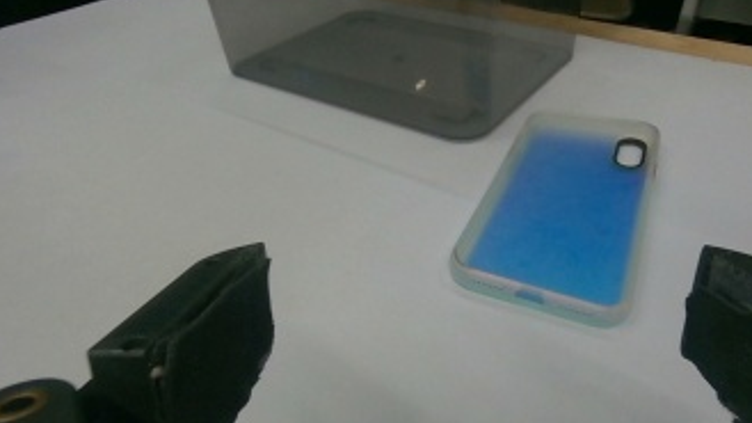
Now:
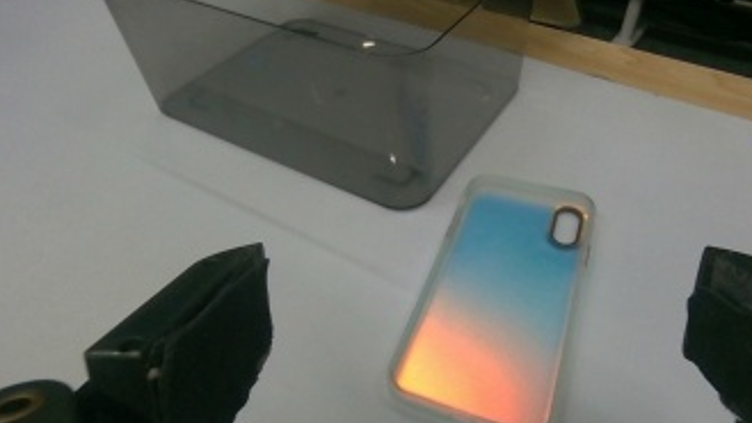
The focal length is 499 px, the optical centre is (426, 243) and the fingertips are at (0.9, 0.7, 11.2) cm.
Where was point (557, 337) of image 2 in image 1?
[627, 238]
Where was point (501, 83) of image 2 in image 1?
[556, 52]
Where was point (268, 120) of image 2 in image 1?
[333, 78]
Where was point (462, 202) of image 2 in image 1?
[522, 134]
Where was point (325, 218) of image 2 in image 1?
[387, 149]
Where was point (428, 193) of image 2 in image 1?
[487, 128]
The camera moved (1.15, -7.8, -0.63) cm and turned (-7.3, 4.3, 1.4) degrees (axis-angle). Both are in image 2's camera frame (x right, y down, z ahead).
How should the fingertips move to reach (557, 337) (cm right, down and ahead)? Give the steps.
Match in image 1: (627, 238)
Lens distortion: small
Corrected for the turn = (627, 238) rotated by (7.3, -4.3, -1.4) degrees = (585, 171)
Disparity in y = 171 - 337 = -166 px
Pixels from centre = 171 - 243 = -72 px
Depth = (focal length * move down - pixels from centre * move ahead) / disparity = (499 * (-7.8) - (-72) * (-0.63)) / (-166) = (-3892.2 - 45.36) / (-166) = -3937.56 / (-166) = 23.7 cm
Right of the camera = (x - centre x) * depth / focal length = (557 - 426) * 23.7 / 499 = 6.2 cm
Down from the camera = (y - centre y) * depth / focal length = (337 - 243) * 23.7 / 499 = 4.5 cm
Offset = (right, down, depth) - fingertips = (6.2, 4.5, 23.7) - (0.9, 0.7, 11.2) = (5.3, 3.8, 12.5) cm
Between the fingers? no
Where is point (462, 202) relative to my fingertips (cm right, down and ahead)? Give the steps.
Match in image 1: (522, 134)
Lens distortion: small
Corrected for the turn = (522, 134) rotated by (7.3, -4.3, -1.4) degrees = (483, 65)
Disparity in y = 65 - 202 = -137 px
Pixels from centre = 65 - 243 = -178 px
Depth = (focal length * move down - pixels from centre * move ahead) / disparity = (499 * (-7.8) - (-178) * (-0.63)) / (-137) = (-3892.2 - 112.14) / (-137) = -4004.34 / (-137) = 29.2 cm
Right of the camera = (x - centre x) * depth / focal length = (462 - 426) * 29.2 / 499 = 2.1 cm
Down from the camera = (y - centre y) * depth / focal length = (202 - 243) * 29.2 / 499 = -2.4 cm
Offset = (right, down, depth) - fingertips = (2.1, -2.4, 29.2) - (0.9, 0.7, 11.2) = (1.2, -3.1, 18.0) cm
Between the fingers? no
